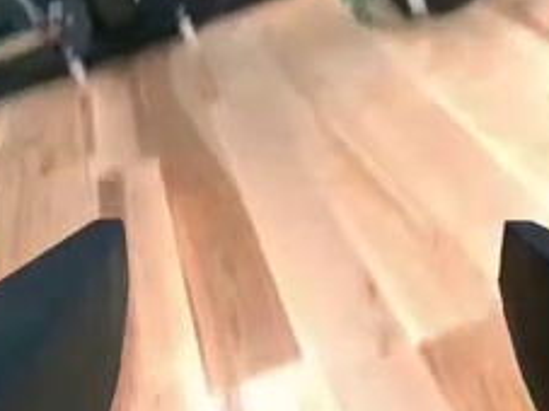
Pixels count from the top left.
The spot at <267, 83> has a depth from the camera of 22.9 inches.
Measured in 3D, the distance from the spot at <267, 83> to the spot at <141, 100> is 4.3 inches.
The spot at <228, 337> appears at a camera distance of 14.7 inches.
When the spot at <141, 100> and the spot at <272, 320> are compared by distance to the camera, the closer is the spot at <272, 320>.
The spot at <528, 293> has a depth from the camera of 3.9 inches.
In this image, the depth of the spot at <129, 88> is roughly 25.8 inches.
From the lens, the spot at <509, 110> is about 18.0 inches away.
